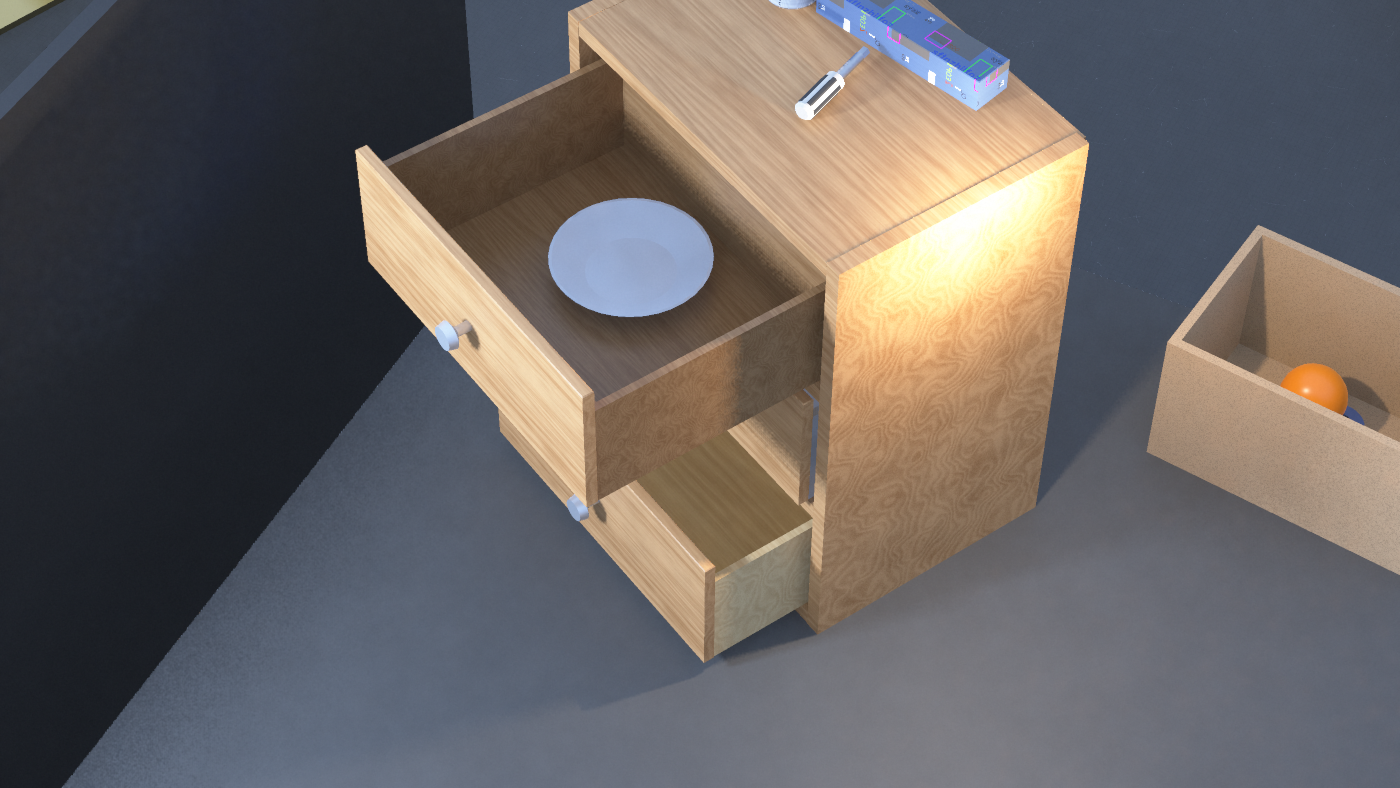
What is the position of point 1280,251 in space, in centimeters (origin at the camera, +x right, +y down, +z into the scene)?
(60.1, -14.8, 295.8)

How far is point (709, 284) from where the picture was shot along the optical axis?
265.7cm

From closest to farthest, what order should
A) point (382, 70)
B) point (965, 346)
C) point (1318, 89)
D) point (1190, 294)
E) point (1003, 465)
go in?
1. point (965, 346)
2. point (1003, 465)
3. point (382, 70)
4. point (1190, 294)
5. point (1318, 89)

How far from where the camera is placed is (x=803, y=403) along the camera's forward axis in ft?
8.495

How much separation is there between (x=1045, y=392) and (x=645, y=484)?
1.398ft

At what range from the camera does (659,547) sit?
274.0 cm

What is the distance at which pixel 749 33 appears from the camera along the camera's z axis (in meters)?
2.644

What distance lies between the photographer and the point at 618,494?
276.9 centimetres

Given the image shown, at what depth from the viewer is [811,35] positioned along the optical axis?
2643 mm

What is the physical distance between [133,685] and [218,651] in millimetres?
425

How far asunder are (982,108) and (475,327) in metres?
0.499

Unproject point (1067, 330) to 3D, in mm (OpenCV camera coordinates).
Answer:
(399, -69, 3098)

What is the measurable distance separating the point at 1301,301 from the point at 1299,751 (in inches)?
20.02

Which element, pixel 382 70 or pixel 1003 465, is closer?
pixel 1003 465

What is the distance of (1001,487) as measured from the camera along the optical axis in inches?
112.72

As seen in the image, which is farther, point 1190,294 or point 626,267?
point 1190,294

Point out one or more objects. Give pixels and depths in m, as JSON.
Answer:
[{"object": "screwdriver", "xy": [827, 87], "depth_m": 2.568}]

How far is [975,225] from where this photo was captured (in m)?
2.521
